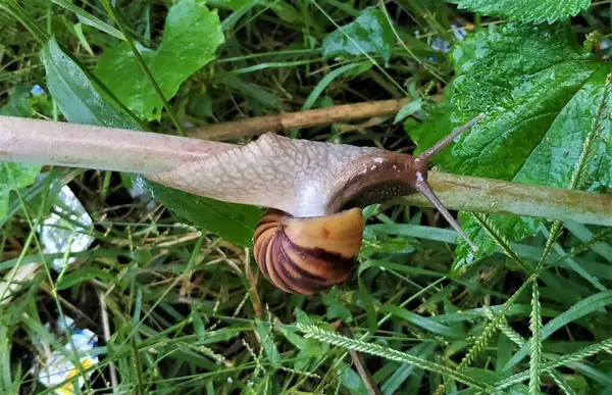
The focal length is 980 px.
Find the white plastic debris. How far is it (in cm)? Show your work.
Location: (66, 229)
Edge pixels: (57, 270), (71, 191)
Size in pixels = sqrt((71 - 57)**2 + (270 - 191)**2) = 80 px
Real size ~ 3.2 cm
Distance from the camera = focal length * real size / size in pixels = 980 * 3.2 / 80 = 39.2 cm
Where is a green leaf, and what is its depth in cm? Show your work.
Location: (521, 116)
Edge pixels: (472, 259), (548, 27)
Size in pixels = sqrt((548 - 472)**2 + (259 - 27)**2) = 244 px
Real size ~ 7.7 cm
Distance from the camera = focal length * real size / size in pixels = 980 * 7.7 / 244 = 30.9 cm
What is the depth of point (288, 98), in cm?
40.3
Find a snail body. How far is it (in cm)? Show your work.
Location: (308, 200)
Edge pixels: (152, 179), (434, 197)
Size in pixels = sqrt((434 - 152)**2 + (197 - 179)**2) = 283 px
Real size ~ 8.2 cm
Distance from the camera = focal length * real size / size in pixels = 980 * 8.2 / 283 = 28.4 cm
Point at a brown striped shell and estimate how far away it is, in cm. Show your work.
Location: (307, 249)
Edge pixels: (255, 257), (361, 240)
Size in pixels = sqrt((361 - 255)**2 + (257 - 240)**2) = 107 px
Real size ~ 3.1 cm
Distance from the camera = focal length * real size / size in pixels = 980 * 3.1 / 107 = 28.4 cm
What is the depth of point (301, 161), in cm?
28.9
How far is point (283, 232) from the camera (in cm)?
28.4
